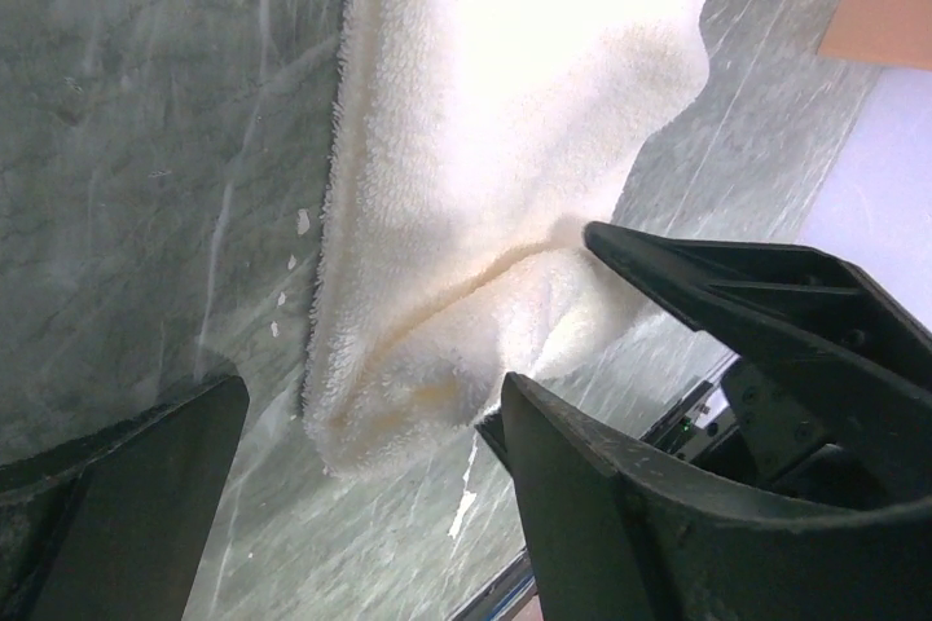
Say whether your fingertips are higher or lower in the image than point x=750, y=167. lower
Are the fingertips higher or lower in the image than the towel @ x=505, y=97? lower
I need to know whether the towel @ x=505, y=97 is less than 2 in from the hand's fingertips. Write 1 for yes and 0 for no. 0
